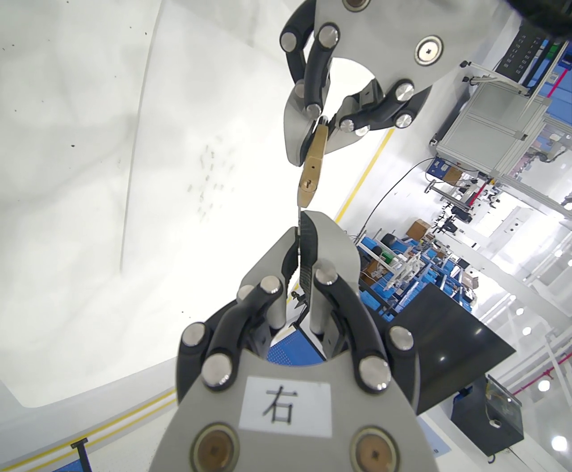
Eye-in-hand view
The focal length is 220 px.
Query: What's the camera's distance to the spot at (191, 372)? Measure in m.
Result: 0.063m
Query: Can you measure the spot at (477, 90) to the spot at (215, 62)? Measure in m.
Result: 3.802m
Query: Is the spot at (477, 90) less than 4m out from the lens? Return a boolean.
Result: True
Query: i need the depth for the spot at (123, 132)
Measure in m.
Result: 0.181m
Query: How far off is the spot at (454, 174) from the spot at (123, 132)? Measure in m.
Result: 4.429m
Query: Estimate, in the real 3D scene, the distance from the spot at (191, 372) to the spot at (463, 250). Measure in m.
Result: 7.074m
Query: Given 8m, is the spot at (463, 250) nearer the camera than that? Return a boolean.
Result: True
Query: Looking at this photo, what's the depth of the spot at (140, 305)? Measure in m.
Result: 0.318m
